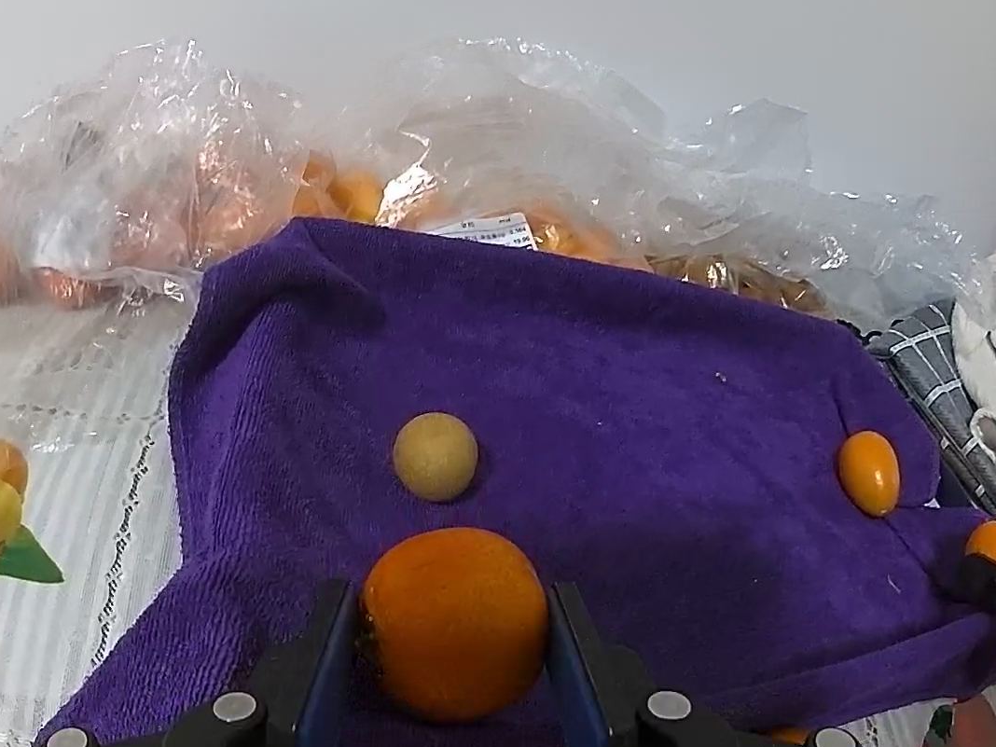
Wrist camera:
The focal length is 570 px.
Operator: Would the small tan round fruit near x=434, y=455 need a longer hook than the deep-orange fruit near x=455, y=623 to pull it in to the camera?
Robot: yes
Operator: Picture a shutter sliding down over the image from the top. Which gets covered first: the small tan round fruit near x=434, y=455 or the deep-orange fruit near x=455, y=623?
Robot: the small tan round fruit
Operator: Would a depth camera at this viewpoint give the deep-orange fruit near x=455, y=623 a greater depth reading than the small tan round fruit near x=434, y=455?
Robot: no
